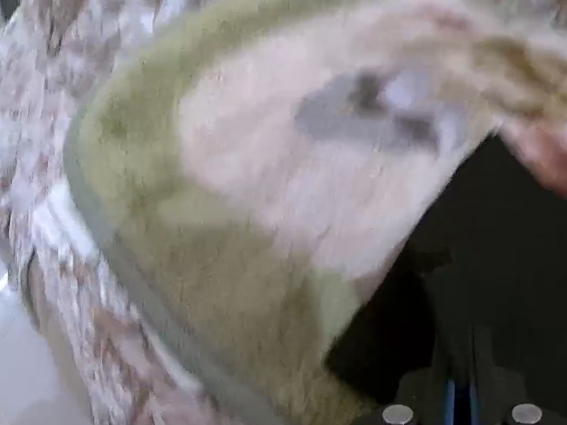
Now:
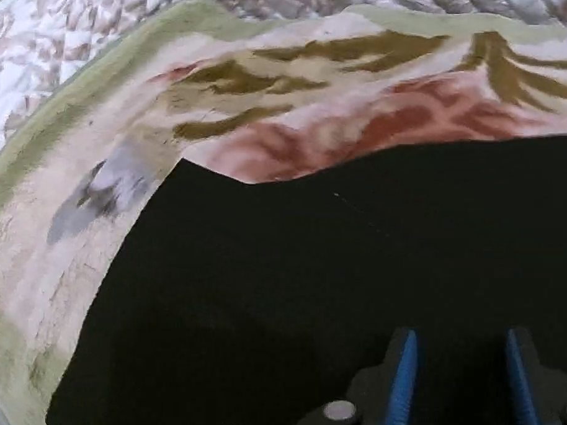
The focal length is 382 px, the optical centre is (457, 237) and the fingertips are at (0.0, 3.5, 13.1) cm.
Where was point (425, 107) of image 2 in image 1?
out of view
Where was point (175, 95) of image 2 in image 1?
[477, 57]
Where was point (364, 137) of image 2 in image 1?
out of view
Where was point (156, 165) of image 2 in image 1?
[473, 125]
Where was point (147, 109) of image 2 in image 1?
[427, 49]
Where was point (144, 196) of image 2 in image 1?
[459, 151]
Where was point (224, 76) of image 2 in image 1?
[517, 61]
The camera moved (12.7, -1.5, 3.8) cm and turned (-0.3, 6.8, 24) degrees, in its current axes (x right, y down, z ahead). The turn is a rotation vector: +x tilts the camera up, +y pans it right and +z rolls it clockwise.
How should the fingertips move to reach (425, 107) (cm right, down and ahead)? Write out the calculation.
In image 1: out of view, so can't triangulate
Estimated depth: about 23.3 cm
Right of the camera: about -2.1 cm
Down from the camera: about -8.3 cm
From the fingertips = (right, down, depth) - fingertips = (-2.1, -8.3, 23.3) - (0.0, 3.5, 13.1) = (-2.1, -11.8, 10.2) cm
Is that point where the fingertips would close? no
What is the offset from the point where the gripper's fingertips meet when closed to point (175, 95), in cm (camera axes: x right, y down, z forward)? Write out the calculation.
In image 1: (477, 57)
Lens distortion: too large to triangulate
Estimated depth: about 19.5 cm
Right of the camera: about -19.4 cm
Down from the camera: about -9.7 cm
From the fingertips = (right, down, depth) - fingertips = (-19.4, -9.7, 19.5) - (0.0, 3.5, 13.1) = (-19.4, -13.2, 6.4) cm
Is that point where the fingertips would close? no
